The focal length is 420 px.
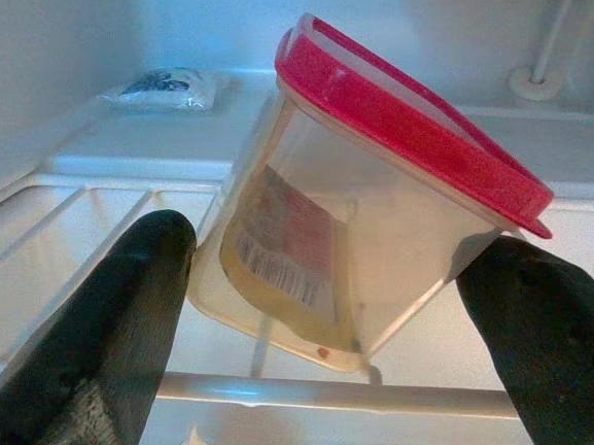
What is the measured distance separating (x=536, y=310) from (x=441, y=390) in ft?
0.096

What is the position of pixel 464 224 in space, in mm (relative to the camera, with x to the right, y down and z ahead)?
(34, 0, 84)

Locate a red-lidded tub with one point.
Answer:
[364,207]

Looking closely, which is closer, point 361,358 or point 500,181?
point 500,181

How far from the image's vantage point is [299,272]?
0.106m

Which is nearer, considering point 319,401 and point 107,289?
point 107,289

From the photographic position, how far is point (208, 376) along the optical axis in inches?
3.75

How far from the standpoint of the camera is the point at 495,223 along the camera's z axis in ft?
0.268

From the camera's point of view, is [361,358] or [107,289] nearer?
[107,289]

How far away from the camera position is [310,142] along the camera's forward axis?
0.263ft

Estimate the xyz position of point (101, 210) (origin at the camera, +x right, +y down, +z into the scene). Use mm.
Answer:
(-85, -5, 180)

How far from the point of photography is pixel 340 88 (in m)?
0.074

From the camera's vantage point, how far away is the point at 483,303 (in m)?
0.090

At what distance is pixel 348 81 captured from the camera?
7.4cm

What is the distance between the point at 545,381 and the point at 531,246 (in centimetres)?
2.6

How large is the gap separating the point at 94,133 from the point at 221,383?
175 mm

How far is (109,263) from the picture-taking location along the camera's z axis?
0.232ft

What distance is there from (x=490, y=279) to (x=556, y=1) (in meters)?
0.264
